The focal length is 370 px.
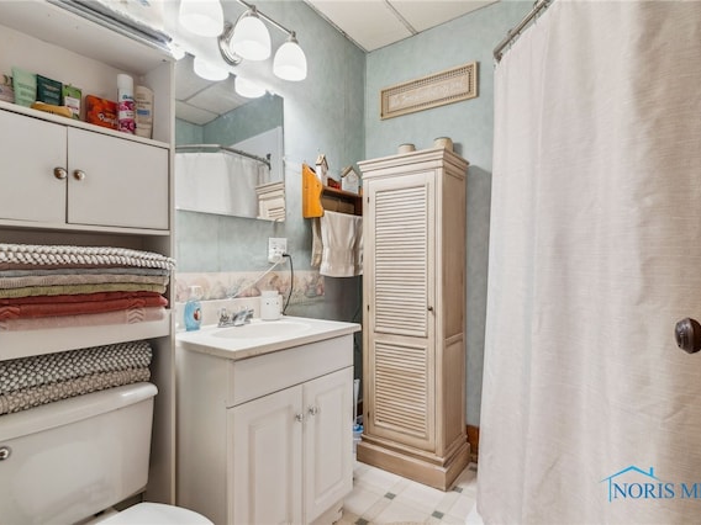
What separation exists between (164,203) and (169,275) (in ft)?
0.77

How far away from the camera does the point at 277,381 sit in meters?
1.34

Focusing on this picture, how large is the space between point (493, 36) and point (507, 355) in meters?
1.96

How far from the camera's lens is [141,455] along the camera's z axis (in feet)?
3.85

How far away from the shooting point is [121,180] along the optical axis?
1.10m

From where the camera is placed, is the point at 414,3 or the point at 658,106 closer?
the point at 658,106

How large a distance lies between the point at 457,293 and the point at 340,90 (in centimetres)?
158

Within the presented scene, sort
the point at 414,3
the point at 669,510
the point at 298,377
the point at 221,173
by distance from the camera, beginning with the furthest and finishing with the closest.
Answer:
the point at 414,3 → the point at 221,173 → the point at 298,377 → the point at 669,510

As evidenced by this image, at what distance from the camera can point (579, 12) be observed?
1.08 m

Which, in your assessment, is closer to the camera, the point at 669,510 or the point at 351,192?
the point at 669,510

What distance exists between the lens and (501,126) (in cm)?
151

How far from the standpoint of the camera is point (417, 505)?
1.82 metres

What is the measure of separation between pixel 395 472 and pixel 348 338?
3.14ft

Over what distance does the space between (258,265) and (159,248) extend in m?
0.74

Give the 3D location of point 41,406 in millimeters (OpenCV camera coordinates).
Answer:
(-823, 382, 980)

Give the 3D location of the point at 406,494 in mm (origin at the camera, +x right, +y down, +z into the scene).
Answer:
(285, 1187, 1914)

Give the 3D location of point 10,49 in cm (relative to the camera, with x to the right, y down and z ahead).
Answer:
(-99, -62, 107)

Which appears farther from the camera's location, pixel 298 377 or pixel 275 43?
pixel 275 43

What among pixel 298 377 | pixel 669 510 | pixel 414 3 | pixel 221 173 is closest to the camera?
pixel 669 510

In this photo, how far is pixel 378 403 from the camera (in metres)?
2.22

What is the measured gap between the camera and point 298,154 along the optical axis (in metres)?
2.26

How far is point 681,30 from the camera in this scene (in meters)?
0.85

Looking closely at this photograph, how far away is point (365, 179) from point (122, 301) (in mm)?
1530
